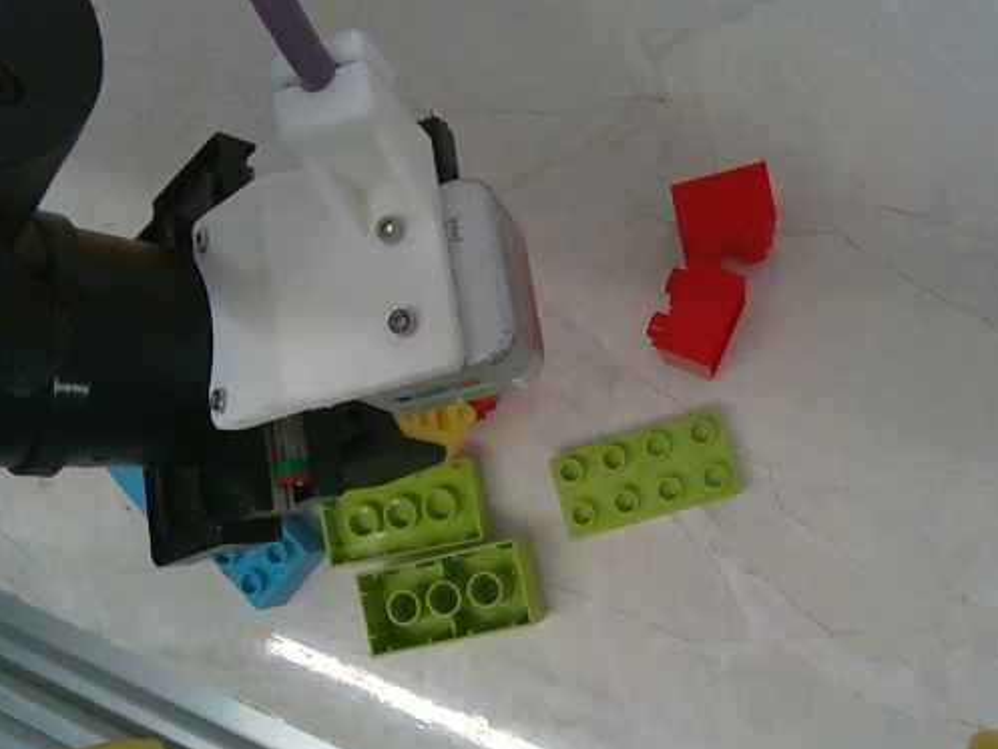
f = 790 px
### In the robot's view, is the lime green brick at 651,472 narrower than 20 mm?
no

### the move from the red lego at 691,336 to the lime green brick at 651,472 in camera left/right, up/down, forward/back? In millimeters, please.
10 mm to the left, then 45 mm down, then 22 mm forward

